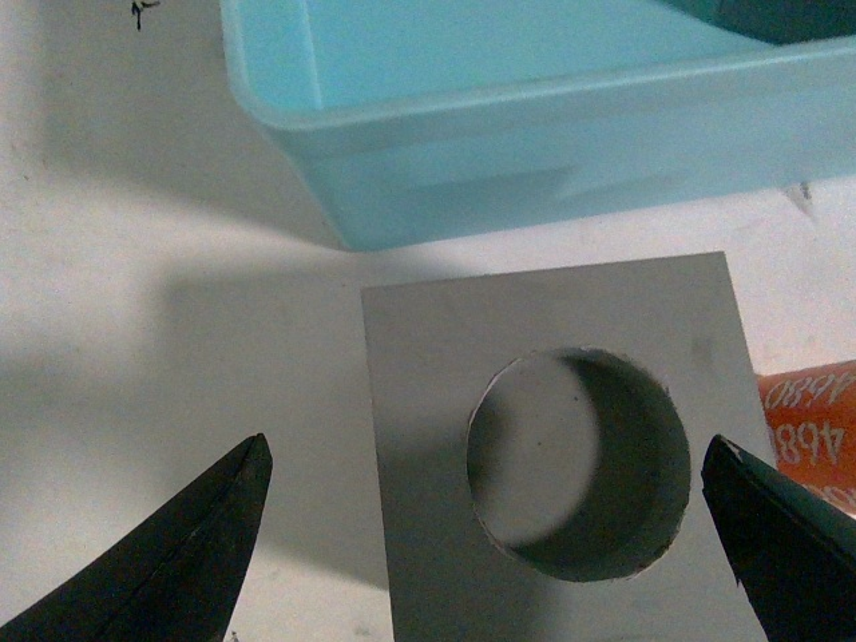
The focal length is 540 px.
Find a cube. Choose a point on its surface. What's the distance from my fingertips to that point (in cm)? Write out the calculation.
Where the fingertips would meet: at (474, 441), depth ≈ 10.2 cm
Cube: at (443, 389), depth ≈ 11.9 cm
Ahead = object depth - fingertip depth = 11.9 - 10.2 = 1.7 cm
Right of the fingertips ≈ -0.5 cm
Down from the fingertips ≈ -0.8 cm
Straight-line distance = √(ahead² + right² + down²) = √(1.7² + (-0.5)² + (-0.8)²) = 1.9 cm
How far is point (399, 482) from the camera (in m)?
0.12
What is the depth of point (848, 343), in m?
0.21
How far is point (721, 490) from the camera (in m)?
0.09
